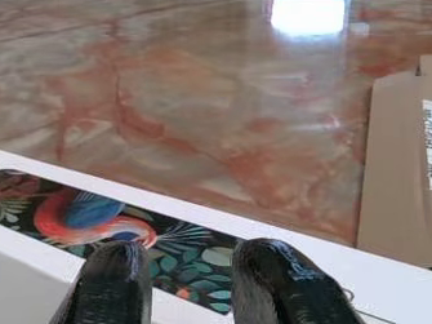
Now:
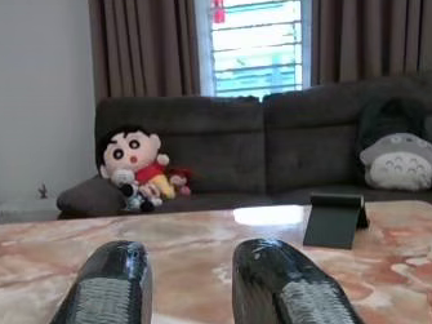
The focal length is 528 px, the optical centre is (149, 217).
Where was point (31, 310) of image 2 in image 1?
[62, 51]
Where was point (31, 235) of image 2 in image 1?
[56, 1]
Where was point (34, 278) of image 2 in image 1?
[63, 29]
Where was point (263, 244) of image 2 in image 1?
on the gripper
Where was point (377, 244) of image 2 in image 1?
out of view
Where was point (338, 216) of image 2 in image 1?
out of view
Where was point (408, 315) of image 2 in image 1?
out of view
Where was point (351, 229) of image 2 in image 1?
out of view
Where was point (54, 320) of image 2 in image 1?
on the gripper
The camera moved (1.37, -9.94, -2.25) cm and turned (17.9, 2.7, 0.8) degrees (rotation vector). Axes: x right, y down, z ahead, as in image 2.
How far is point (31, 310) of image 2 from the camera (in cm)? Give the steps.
Same point in image 1: (62, 51)
Lens distortion: small
With the camera's turn undone = (62, 51) rotated by (-17.9, -2.7, -0.8) degrees = (40, 222)
Shift in y = 222 - 310 = -88 px
Pixels from centre = 222 - 217 = 5 px
Depth = (focal length · move down - pixels from centre · move ahead) / shift = (528 · (-9.94) - 5 · (-2.25)) / (-88) = (-5248.32 - (-11.25)) / (-88) = -5237.07 / (-88) = 59.5 cm
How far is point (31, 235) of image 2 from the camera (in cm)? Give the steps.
Same point in image 1: (56, 1)
Lens distortion: small
With the camera's turn undone = (56, 1) rotated by (-17.9, -2.7, -0.8) degrees = (36, 177)
Shift in y = 177 - 235 = -58 px
Pixels from centre = 177 - 217 = -40 px
Depth = (focal length · move down - pixels from centre · move ahead) / shift = (528 · (-9.94) - (-40) · (-2.25)) / (-58) = (-5248.32 - 90) / (-58) = -5338.32 / (-58) = 92.0 cm
